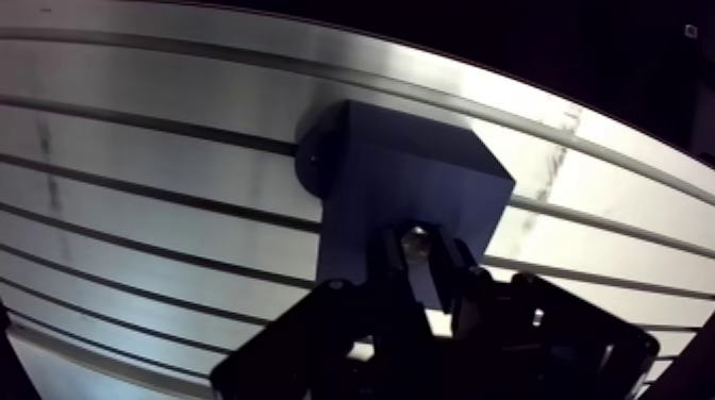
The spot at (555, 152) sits 23 cm from the camera.
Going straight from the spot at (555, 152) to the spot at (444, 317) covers 15 cm.
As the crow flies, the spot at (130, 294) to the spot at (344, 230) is 23 cm.
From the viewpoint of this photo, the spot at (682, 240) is 27 cm away.
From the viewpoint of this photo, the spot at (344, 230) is 18 cm away.
